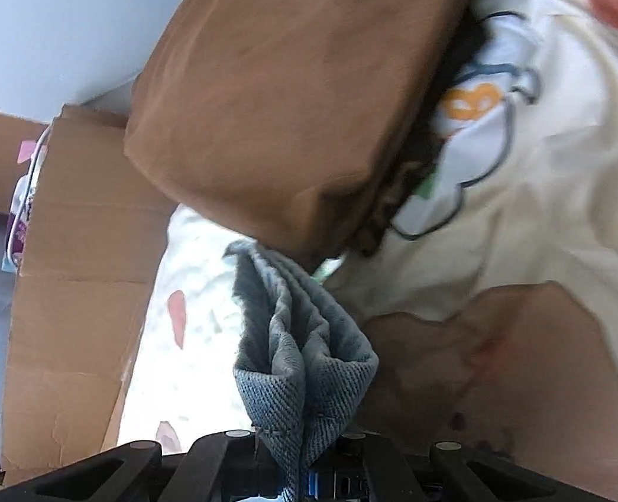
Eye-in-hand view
Find which of pixel (x=84, y=123) and pixel (x=408, y=233) lies farther from the camera. pixel (x=84, y=123)
please estimate depth for pixel (x=495, y=41) 24.7 centimetres
Do you think pixel (x=353, y=56) or pixel (x=523, y=54) is closer to the camera? pixel (x=523, y=54)
Camera-to-pixel (x=356, y=55) range? 26.2 centimetres
What is the distance between the camera and pixel (x=525, y=8)? 22.6 centimetres
